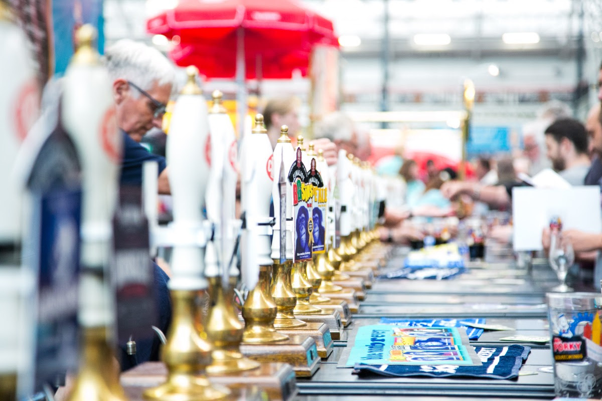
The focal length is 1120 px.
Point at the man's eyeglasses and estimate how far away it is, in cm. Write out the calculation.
Location: (154, 101)
Endpoints: (129, 80), (163, 114)
Size in pixels = √((163 − 129)² + (114 − 80)²) = 48 px
Real size ≈ 12.6 cm
Depth = focal length × real size / size in pixels = 1120 × 12.6 / 48 = 294.0 cm
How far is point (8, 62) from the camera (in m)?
1.31
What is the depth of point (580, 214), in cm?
356.1
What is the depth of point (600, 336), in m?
1.85
